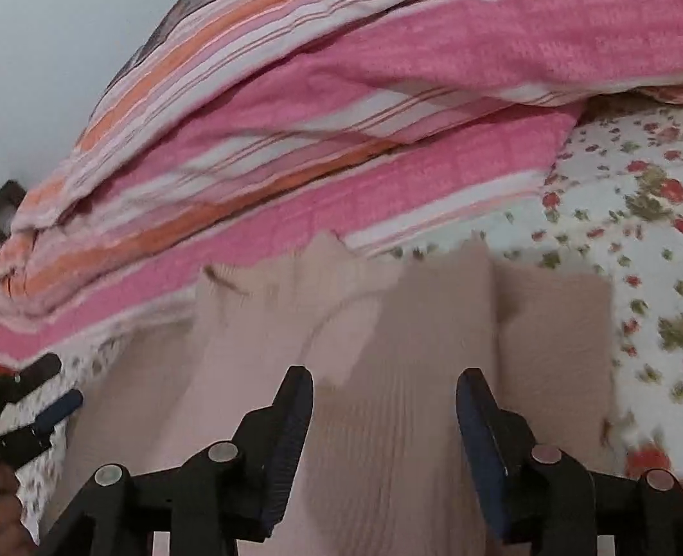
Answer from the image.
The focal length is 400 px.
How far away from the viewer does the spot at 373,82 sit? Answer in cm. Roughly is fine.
In camera coordinates, the spot at 373,82 has a depth of 25 cm.
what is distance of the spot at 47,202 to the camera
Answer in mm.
Looking through the camera, the spot at 47,202 is about 468 mm away.
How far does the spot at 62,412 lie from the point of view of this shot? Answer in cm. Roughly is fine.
The range from the camera to the spot at 62,412 is 27 cm.
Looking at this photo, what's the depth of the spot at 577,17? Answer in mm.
The distance from the camera to the spot at 577,17 is 176 mm.
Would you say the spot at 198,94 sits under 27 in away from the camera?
yes
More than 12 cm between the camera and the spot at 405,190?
yes
